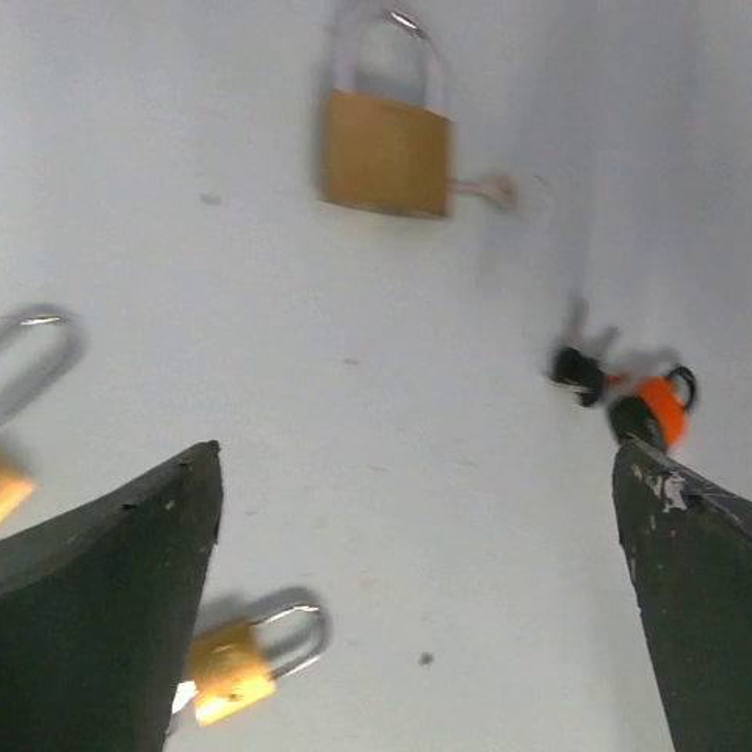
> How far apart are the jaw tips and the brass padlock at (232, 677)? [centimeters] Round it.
My estimate: 19 centimeters.
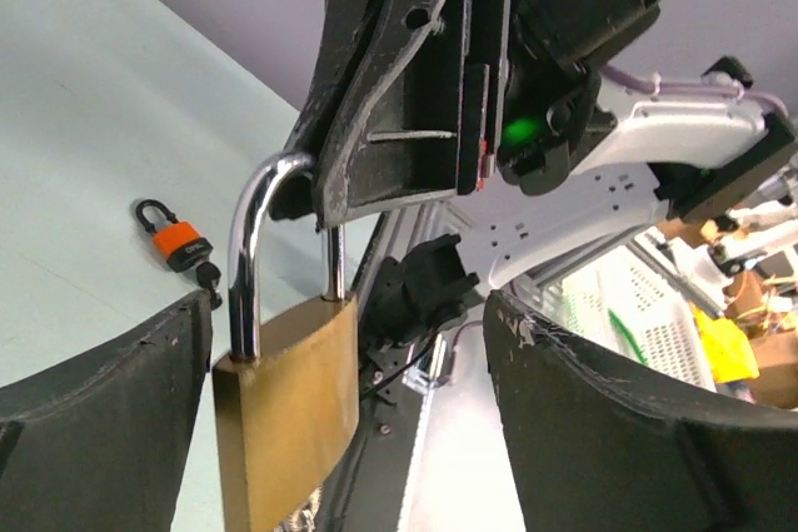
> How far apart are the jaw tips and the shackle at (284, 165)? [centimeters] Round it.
My estimate: 4 centimeters.
